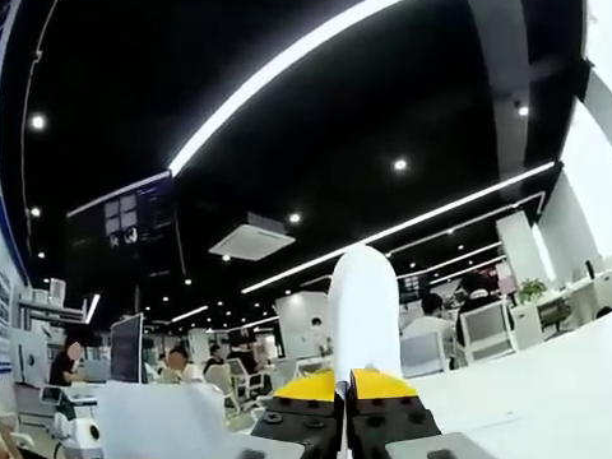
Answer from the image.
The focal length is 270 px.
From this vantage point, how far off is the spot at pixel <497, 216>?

The spot at pixel <497, 216> sits about 4.788 meters away.

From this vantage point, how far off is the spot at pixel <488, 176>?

The spot at pixel <488, 176> sits about 3.497 meters away.

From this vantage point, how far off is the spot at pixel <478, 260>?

The spot at pixel <478, 260> sits about 5.128 meters away.

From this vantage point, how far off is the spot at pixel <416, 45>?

The spot at pixel <416, 45> sits about 1.787 meters away.

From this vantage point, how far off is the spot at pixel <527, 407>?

The spot at pixel <527, 407> sits about 0.285 meters away.

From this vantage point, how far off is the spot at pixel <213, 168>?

The spot at pixel <213, 168> sits about 2.918 meters away.

